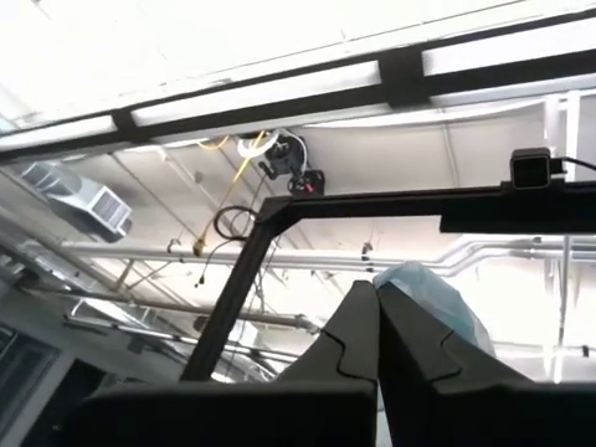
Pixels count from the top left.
far object point (116, 267) vs point (307, 184): Point (116, 267).
depth at point (472, 139): 2.22 m.
range delta point (104, 257) minus point (430, 355): 4.78 m.
range to point (298, 316): 4.55 m.
